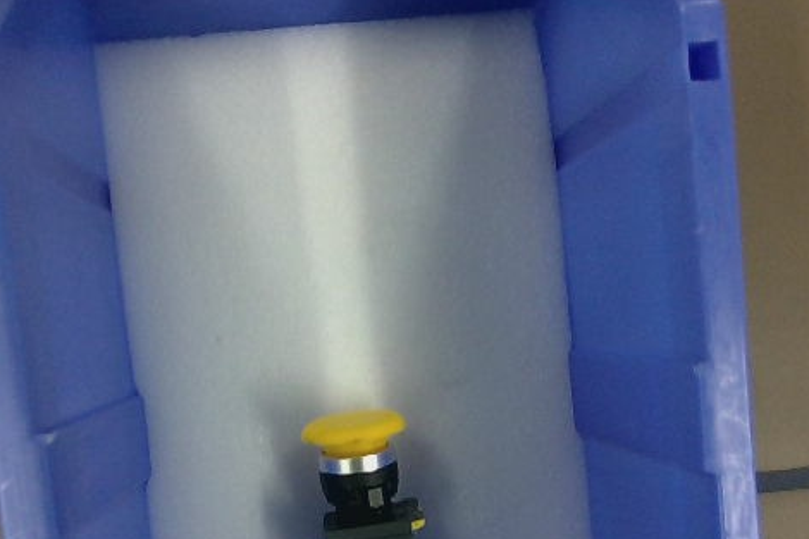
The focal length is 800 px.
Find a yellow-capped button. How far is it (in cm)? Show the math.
Location: (362, 433)
Opposite edges: (302, 433), (393, 433)
Size in pixels = 393 - 302 = 91 px
Physical size: about 3.4 cm
Distance = focal length * physical size / size in pixels = 800 * 3.4 / 91 = 29.9 cm
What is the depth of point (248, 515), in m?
0.314
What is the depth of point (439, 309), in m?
0.315
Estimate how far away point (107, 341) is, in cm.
28.0
